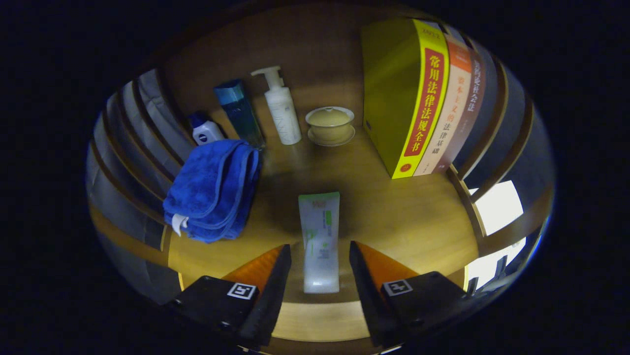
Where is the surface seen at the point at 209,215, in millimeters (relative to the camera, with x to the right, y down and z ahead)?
(-151, 49, 181)

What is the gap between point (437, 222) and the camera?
0.183 m

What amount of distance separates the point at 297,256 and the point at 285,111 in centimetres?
26.4

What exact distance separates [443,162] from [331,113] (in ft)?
0.701

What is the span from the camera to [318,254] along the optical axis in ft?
0.546

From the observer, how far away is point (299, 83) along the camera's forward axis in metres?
0.235

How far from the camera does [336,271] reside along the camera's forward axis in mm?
154

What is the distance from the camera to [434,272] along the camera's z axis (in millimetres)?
64

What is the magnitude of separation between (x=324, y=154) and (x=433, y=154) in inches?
7.45

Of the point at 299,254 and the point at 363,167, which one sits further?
the point at 363,167

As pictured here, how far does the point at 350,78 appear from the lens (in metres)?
0.228

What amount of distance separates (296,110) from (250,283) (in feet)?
1.059

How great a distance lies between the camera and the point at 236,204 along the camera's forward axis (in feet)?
0.630

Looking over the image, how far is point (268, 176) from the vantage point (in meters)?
0.278

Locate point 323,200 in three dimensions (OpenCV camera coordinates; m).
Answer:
(0.005, 0.023, 0.197)

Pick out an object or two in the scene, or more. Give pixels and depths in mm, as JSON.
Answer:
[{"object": "small white bottle", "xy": [206, 131], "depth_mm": 270}, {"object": "countertop", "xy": [408, 217], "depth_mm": 197}, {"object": "yellow book", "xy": [401, 93], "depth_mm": 138}, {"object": "blue bottle", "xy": [239, 113], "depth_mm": 239}, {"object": "blue towel", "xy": [212, 190], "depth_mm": 188}, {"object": "tube", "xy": [320, 241], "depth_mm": 176}]

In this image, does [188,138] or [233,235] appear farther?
[188,138]

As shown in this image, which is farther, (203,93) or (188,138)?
(188,138)
